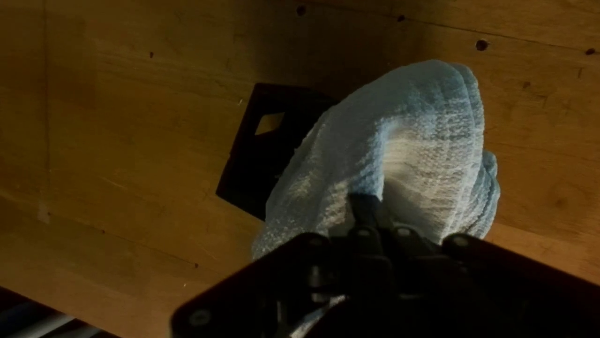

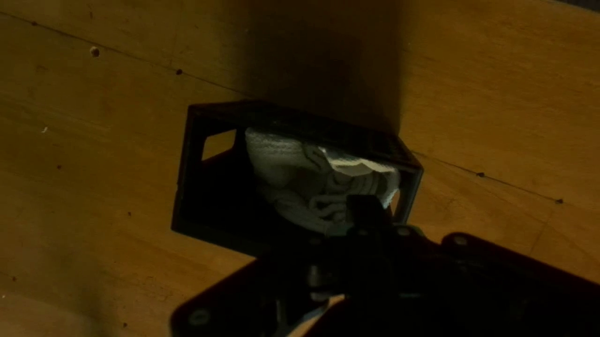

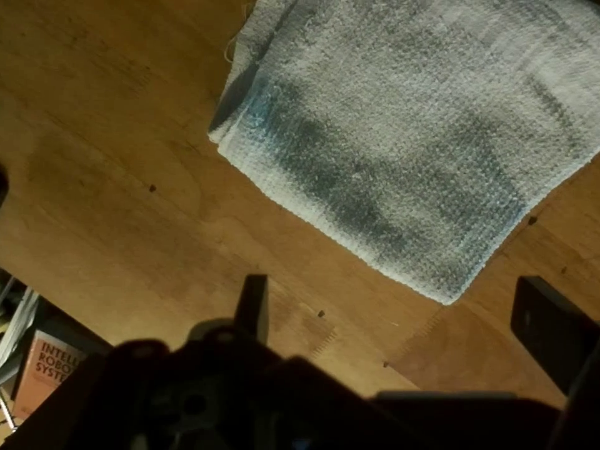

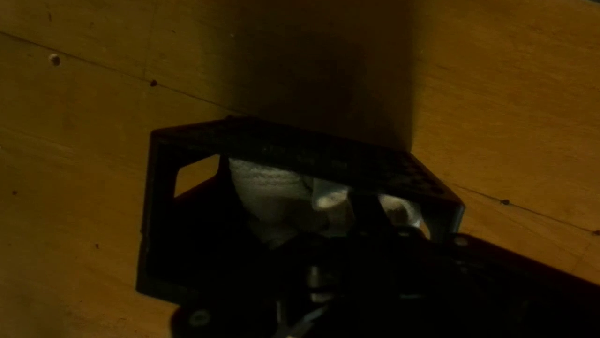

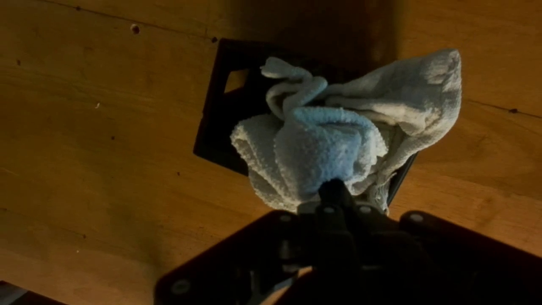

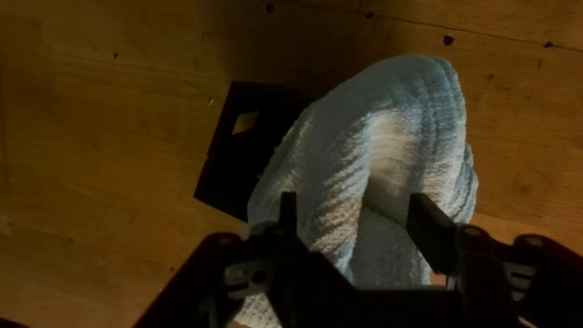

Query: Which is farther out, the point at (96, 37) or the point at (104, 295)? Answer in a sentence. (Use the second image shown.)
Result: Checking the point at (96, 37) against the point at (104, 295), the farther from the camera turns out to be the point at (104, 295).
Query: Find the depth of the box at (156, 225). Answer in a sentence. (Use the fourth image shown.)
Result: The distance from the camera to the box at (156, 225) is 183 millimeters.
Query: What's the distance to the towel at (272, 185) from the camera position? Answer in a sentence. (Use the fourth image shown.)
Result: The estimated depth of the towel at (272, 185) from the camera is 213 millimeters.
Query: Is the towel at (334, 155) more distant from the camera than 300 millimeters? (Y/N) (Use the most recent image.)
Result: N
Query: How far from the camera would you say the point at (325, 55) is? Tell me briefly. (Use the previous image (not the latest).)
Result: The point at (325, 55) is at a depth of 302 millimeters.
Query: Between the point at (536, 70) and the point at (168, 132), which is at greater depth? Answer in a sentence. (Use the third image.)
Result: From the camera's viewpoint, the farther of the point at (536, 70) and the point at (168, 132) is the point at (168, 132).
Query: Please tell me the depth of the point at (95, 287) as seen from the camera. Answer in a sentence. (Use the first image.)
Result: As far as I can tell, the point at (95, 287) is 471 millimeters from the camera.
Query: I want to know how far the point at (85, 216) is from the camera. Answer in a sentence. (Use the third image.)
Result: The photo places the point at (85, 216) at a depth of 371 millimeters.
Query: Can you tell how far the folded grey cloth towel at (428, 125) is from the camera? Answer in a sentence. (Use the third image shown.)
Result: The distance between the lens and the folded grey cloth towel at (428, 125) is 270 millimeters.
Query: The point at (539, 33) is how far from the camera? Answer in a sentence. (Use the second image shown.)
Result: In camera coordinates, the point at (539, 33) has a depth of 268 millimeters.
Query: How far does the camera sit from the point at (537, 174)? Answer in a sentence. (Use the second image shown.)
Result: Seen from the camera, the point at (537, 174) lies at a depth of 293 millimeters.
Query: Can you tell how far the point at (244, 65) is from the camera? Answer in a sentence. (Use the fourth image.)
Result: Looking through the camera, the point at (244, 65) is about 269 millimeters away.
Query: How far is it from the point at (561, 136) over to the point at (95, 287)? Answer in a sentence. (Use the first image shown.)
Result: Between the point at (561, 136) and the point at (95, 287), the distance is 563 millimeters.
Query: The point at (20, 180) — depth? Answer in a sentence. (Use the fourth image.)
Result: The distance from the camera to the point at (20, 180) is 325 millimeters.
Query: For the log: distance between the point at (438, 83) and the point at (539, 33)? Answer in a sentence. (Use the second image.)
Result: The straight-line distance between the point at (438, 83) and the point at (539, 33) is 81 millimeters.
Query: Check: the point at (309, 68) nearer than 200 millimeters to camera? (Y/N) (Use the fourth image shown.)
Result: N
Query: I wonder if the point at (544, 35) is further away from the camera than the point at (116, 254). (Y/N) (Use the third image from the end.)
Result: N
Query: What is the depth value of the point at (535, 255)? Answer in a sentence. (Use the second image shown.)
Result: Measured from the camera, the point at (535, 255) is 310 millimeters away.
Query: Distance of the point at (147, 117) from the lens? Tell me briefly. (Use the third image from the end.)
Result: The point at (147, 117) is at a depth of 291 millimeters.
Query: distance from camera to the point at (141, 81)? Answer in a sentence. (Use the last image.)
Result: The z-distance from the camera to the point at (141, 81) is 348 millimeters.
